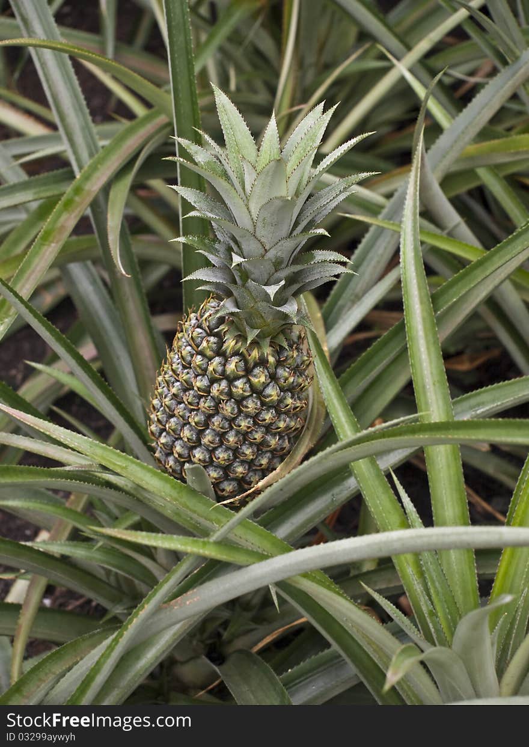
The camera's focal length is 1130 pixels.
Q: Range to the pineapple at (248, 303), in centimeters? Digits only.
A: 85.1
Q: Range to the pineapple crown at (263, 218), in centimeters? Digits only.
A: 81.5
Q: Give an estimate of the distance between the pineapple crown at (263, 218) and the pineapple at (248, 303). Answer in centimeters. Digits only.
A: 6.9
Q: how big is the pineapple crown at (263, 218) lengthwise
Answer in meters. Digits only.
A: 0.167
